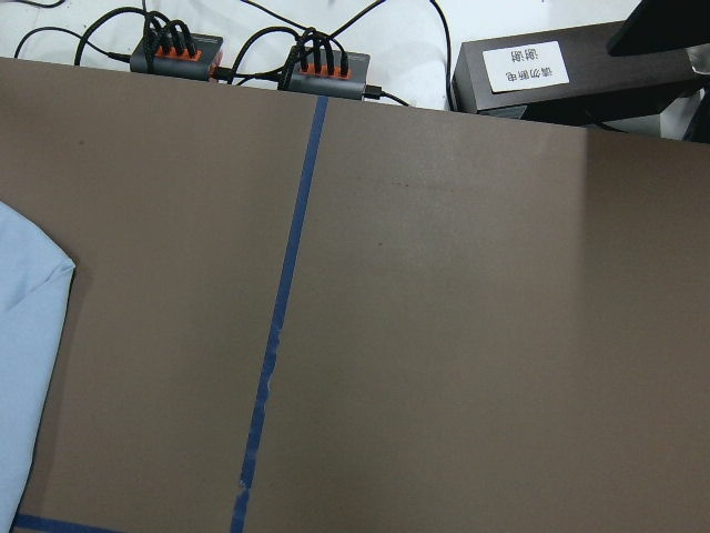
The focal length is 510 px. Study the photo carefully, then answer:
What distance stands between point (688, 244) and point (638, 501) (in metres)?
0.219

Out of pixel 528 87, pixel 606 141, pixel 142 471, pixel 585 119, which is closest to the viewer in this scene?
pixel 142 471

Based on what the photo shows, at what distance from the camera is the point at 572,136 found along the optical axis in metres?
0.471

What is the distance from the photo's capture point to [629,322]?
0.432 meters

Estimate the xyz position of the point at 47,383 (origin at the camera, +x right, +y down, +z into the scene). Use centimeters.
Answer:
(-25.8, 9.9, 42.7)

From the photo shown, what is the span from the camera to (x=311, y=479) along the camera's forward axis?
40.6 cm

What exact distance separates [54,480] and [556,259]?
45.3cm

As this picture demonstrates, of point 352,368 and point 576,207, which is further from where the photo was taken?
point 576,207

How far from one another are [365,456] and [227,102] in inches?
13.43

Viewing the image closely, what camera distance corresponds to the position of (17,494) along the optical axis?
401mm

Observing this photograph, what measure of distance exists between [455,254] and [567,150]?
0.144 m

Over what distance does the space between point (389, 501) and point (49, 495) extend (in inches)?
10.68

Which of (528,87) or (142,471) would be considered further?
(528,87)

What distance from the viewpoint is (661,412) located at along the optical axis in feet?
1.360

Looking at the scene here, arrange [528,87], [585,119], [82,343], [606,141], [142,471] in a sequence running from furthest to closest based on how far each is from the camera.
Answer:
[585,119], [528,87], [606,141], [82,343], [142,471]

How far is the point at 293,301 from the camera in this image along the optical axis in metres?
0.440

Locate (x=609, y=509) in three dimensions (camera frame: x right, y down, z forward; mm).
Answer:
(197, 190, 398)

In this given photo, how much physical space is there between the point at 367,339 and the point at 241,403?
0.116 meters

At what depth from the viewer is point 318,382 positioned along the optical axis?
0.423 meters

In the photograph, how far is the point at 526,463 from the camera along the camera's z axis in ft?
1.334

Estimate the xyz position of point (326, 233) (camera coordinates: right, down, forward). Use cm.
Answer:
(-2.6, -2.7, 45.3)

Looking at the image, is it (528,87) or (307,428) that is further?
(528,87)

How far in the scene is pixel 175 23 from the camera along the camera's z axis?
54.3cm
